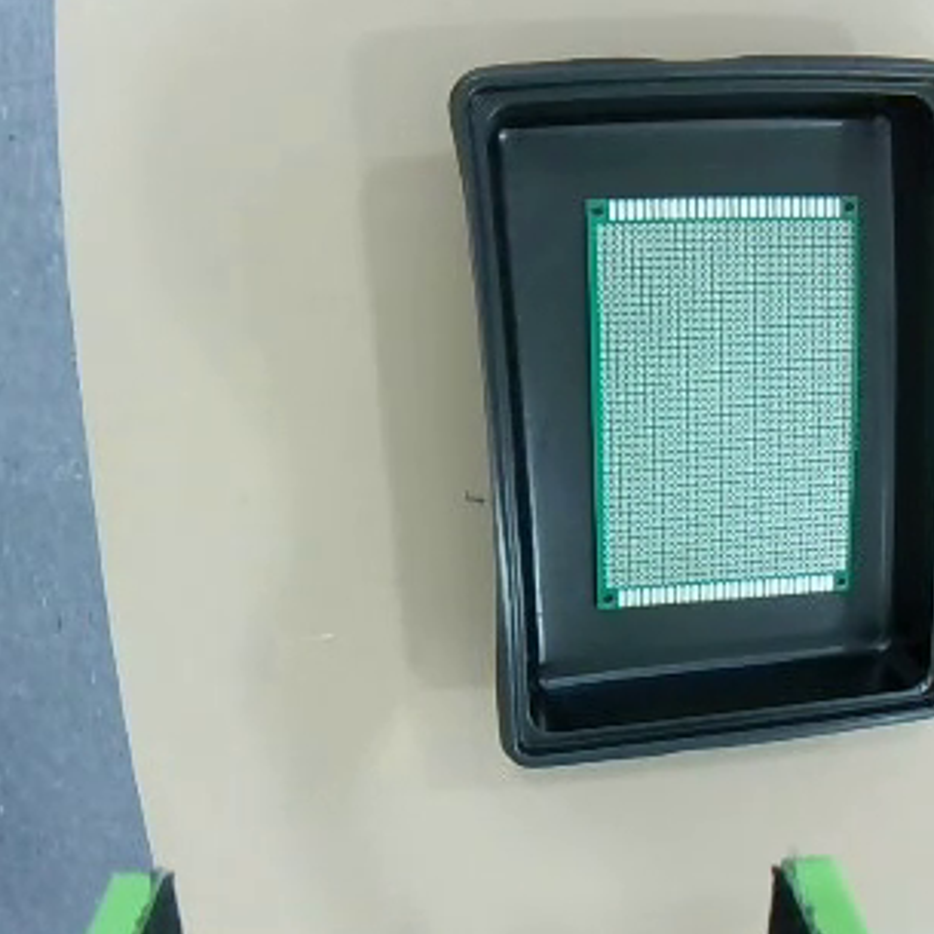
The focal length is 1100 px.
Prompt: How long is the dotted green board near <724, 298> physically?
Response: The span of the dotted green board near <724, 298> along its longest direction is 11.9 cm.

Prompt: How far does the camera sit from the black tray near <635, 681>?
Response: The distance from the camera to the black tray near <635, 681> comes out to 33.3 cm.

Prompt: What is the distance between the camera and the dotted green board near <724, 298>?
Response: From where the picture was taken, the dotted green board near <724, 298> is about 30.3 cm away.

